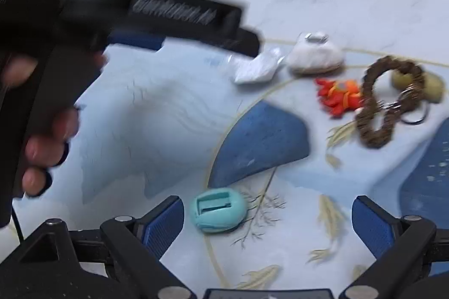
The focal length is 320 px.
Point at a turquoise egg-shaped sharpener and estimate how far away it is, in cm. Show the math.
Pixel: (218, 210)
Endpoints: (191, 214), (247, 205)
Apparent span = √((247 − 191)² + (214 − 205)²) = 57 px
Actual span ≈ 3.9 cm
Distance = focal length × actual span ÷ apparent span = 320 × 3.9 ÷ 57 = 21.9 cm
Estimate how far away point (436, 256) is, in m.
0.081
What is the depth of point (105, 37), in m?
0.149
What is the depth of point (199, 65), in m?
0.333
